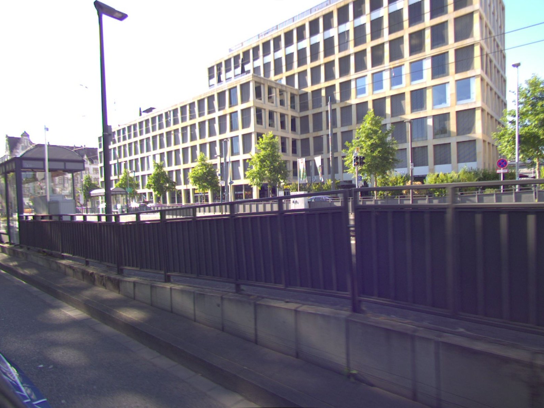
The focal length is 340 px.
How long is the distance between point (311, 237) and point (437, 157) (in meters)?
36.7

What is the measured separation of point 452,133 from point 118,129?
7061cm

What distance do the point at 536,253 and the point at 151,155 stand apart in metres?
74.0

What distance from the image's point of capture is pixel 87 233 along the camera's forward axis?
6330 millimetres

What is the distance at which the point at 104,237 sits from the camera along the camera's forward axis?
5.77m

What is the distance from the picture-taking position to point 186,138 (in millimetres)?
61569

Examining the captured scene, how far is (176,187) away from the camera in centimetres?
6434

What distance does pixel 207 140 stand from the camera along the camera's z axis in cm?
5748

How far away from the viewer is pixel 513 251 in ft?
6.31

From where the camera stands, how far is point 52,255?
8.21m

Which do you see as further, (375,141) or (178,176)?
(178,176)

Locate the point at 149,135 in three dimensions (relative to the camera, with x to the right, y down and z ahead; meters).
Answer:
(-25.15, -13.71, 70.47)

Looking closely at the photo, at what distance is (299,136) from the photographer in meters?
58.0

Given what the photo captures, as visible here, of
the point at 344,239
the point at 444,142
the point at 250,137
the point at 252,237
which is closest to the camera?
the point at 344,239

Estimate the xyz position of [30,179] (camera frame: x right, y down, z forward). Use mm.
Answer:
(-9543, -945, 13700)

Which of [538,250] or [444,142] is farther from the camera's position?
[444,142]

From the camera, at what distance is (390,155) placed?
3061 centimetres

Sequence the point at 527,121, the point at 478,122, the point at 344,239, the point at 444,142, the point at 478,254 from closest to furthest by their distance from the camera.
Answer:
the point at 478,254 → the point at 344,239 → the point at 527,121 → the point at 478,122 → the point at 444,142

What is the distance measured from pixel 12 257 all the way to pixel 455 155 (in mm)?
44224

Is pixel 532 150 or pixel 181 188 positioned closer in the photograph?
pixel 532 150

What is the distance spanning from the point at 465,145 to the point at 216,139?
36.3 metres

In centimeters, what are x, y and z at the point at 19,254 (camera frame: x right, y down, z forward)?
(-675, 131, 928)

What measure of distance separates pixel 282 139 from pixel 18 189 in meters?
52.2
